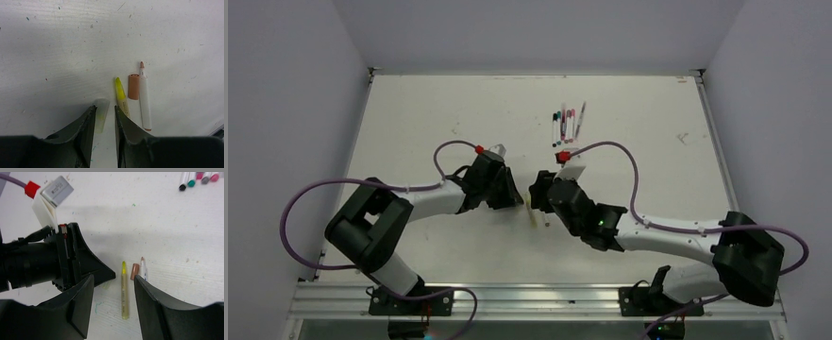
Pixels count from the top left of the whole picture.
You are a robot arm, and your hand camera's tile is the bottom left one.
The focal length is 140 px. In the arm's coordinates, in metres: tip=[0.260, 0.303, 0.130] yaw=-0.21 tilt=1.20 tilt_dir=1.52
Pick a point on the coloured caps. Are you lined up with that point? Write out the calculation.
Coloured caps: at (191, 183)
Going straight down, the gripper lands at: (137, 284)
Offset right in the image ≈ 0.115 m
Offset up in the image ≈ 0.186 m
Image right, in the arm's axes = (cos(yaw), sin(yaw)) = (cos(-0.21), sin(-0.21)) = (0.978, -0.208)
Image up, in the arm's axes = (-sin(yaw), cos(yaw)) = (0.208, 0.978)
Move = offset right · image right + offset up · image up = 0.115 · (0.978, -0.208) + 0.186 · (0.208, 0.978) = (0.151, 0.158) m
Goal = tip + move = (0.260, 0.303) + (0.151, 0.158) = (0.411, 0.461) m
Distance to move = √(0.151² + 0.158²) = 0.219 m
Lined up (within 0.02 m)? 0.219 ≥ 0.02, so no
